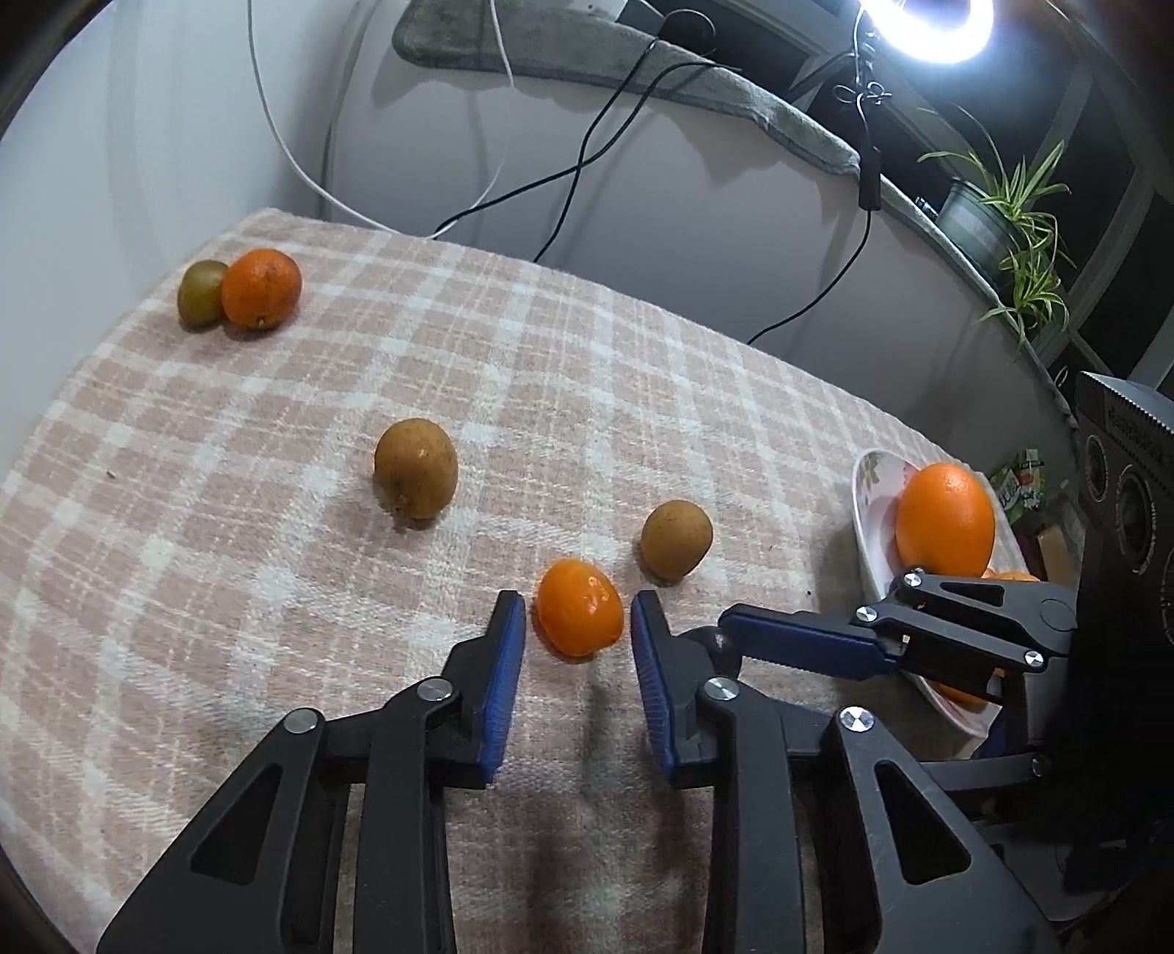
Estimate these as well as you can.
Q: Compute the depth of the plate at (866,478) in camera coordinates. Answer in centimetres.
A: About 20 centimetres.
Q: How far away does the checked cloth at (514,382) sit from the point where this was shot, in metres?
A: About 0.19 metres.
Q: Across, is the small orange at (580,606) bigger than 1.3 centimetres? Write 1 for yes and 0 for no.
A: 1
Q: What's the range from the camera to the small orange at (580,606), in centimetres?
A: About 12 centimetres.
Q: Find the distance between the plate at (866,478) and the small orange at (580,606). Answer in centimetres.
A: About 18 centimetres.
